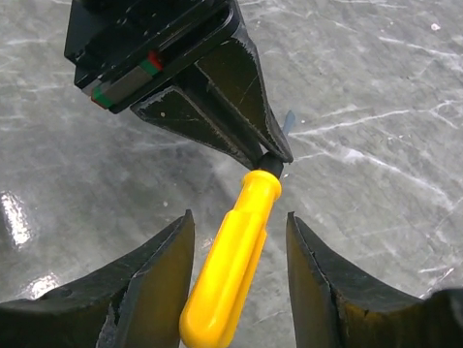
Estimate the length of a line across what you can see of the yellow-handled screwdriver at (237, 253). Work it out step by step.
Real size ≈ 1.9 cm
Opposite edges: (212, 245), (258, 261)
Size in the image = sqrt((258 - 212)^2 + (261 - 245)^2) = 49 px
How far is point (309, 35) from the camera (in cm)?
33.9
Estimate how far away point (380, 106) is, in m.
0.325
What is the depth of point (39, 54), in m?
0.281
